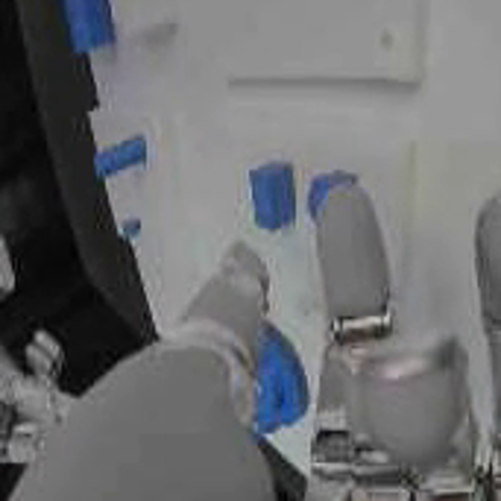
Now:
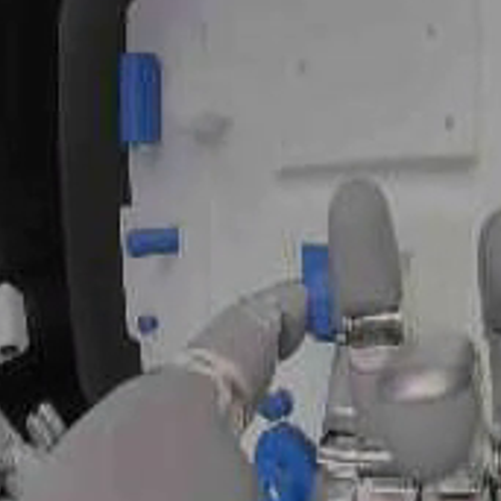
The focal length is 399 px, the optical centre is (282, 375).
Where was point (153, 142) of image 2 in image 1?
[108, 46]
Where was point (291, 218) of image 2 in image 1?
[249, 135]
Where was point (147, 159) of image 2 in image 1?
[106, 61]
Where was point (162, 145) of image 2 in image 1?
[117, 50]
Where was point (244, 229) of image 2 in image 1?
[204, 137]
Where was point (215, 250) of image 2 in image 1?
[180, 155]
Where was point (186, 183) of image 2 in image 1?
[144, 87]
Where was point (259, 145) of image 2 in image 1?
[206, 52]
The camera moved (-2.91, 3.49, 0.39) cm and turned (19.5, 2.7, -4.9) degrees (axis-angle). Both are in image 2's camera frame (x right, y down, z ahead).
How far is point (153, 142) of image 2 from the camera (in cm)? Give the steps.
Same point in image 1: (108, 46)
Lens distortion: too large to triangulate
Depth ≈ 31.2 cm
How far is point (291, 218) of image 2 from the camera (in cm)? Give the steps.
Same point in image 1: (249, 135)
Lens distortion: too large to triangulate
Depth ≈ 22.0 cm
